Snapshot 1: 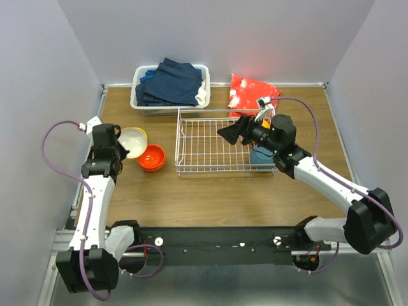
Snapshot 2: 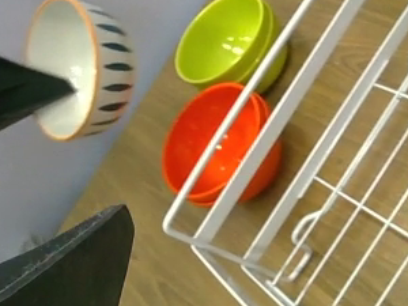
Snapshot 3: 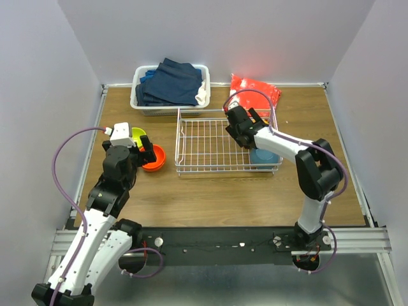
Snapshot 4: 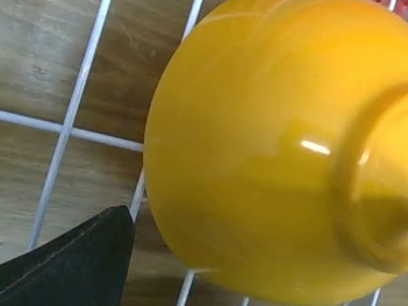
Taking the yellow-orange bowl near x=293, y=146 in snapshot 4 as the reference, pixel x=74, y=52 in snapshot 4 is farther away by 0.06 m.
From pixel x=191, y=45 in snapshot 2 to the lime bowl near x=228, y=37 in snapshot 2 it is 0.04 m.
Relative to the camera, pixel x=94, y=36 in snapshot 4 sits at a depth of 0.15 m.
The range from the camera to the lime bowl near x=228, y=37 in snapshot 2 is 0.57 m.
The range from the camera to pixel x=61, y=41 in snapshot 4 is 0.19 m.
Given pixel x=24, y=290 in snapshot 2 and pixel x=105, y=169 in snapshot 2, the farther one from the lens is pixel x=105, y=169 in snapshot 2.
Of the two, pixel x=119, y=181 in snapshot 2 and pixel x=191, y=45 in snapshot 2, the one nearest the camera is pixel x=191, y=45 in snapshot 2.
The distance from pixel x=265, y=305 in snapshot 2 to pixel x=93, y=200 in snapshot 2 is 0.35 m.
